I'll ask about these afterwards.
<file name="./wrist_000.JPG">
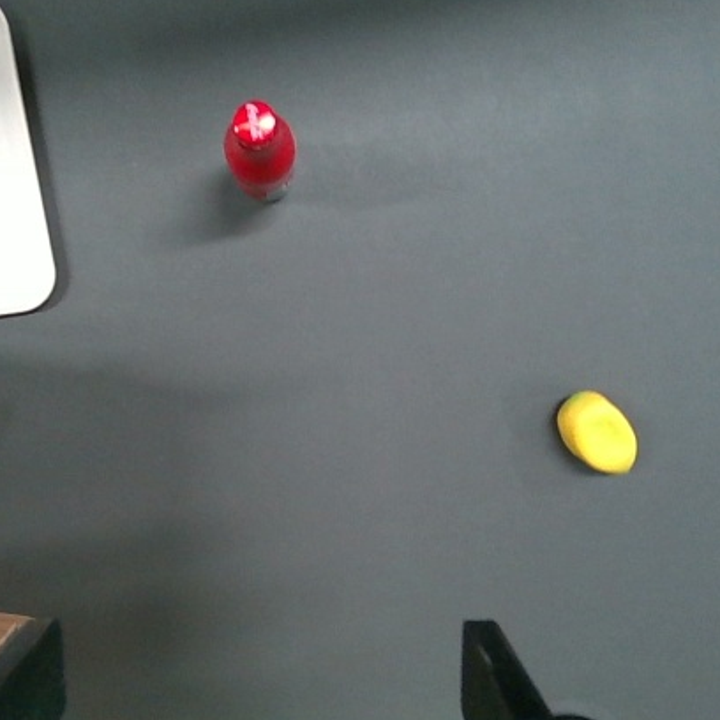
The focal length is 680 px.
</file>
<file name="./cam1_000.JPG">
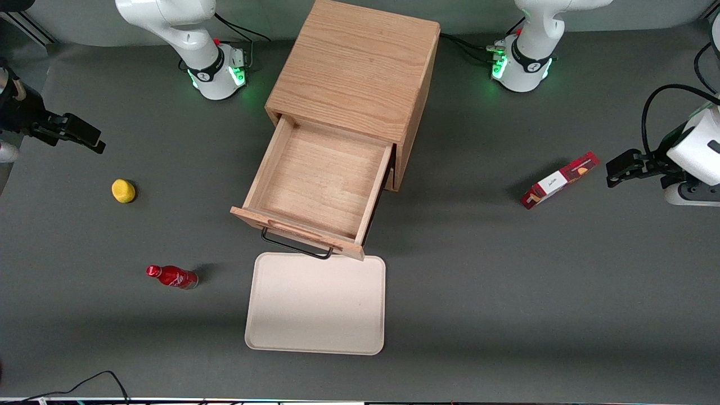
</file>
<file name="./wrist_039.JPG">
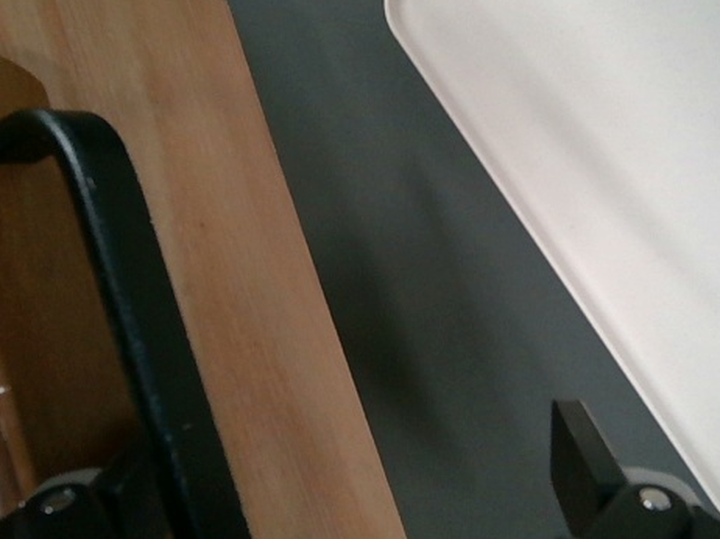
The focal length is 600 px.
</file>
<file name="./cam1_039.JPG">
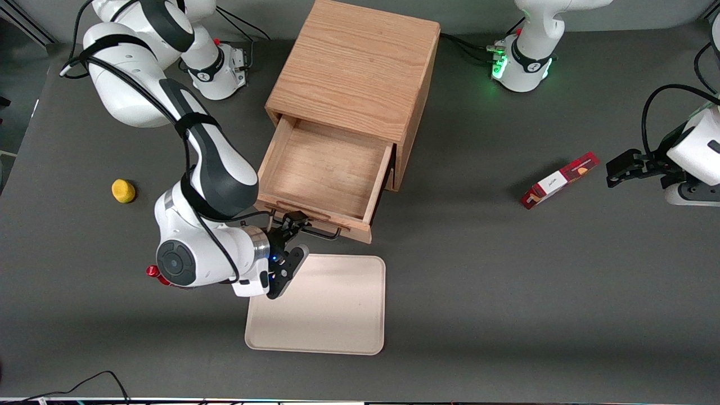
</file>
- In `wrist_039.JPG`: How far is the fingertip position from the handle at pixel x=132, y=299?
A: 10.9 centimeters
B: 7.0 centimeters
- B
